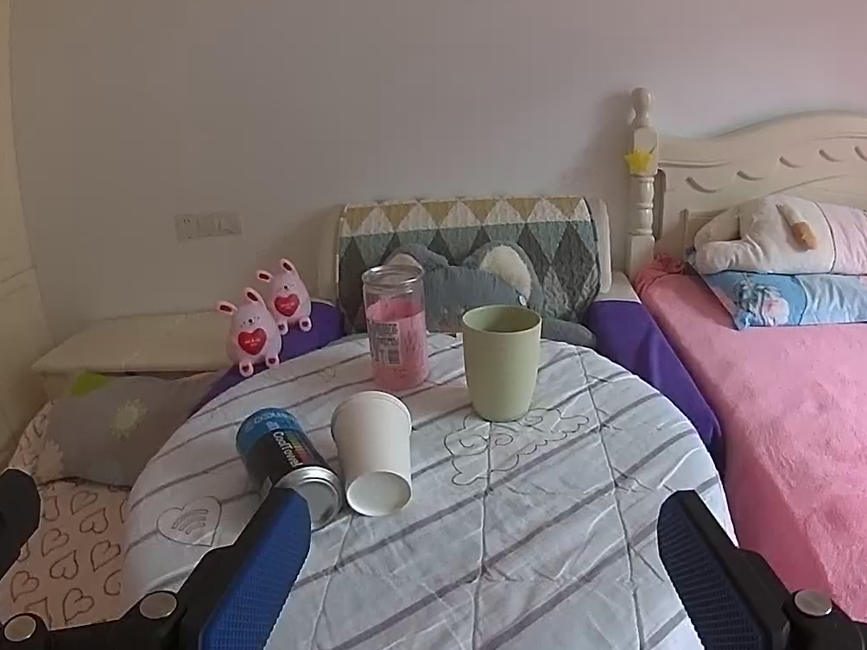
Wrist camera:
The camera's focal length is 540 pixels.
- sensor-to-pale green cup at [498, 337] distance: 20.0 inches.
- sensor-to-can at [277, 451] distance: 16.0 inches.
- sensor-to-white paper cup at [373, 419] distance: 17.8 inches.
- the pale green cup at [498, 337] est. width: 2.9 inches.
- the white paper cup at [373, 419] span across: 2.4 inches.
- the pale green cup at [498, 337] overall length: 4.7 inches.
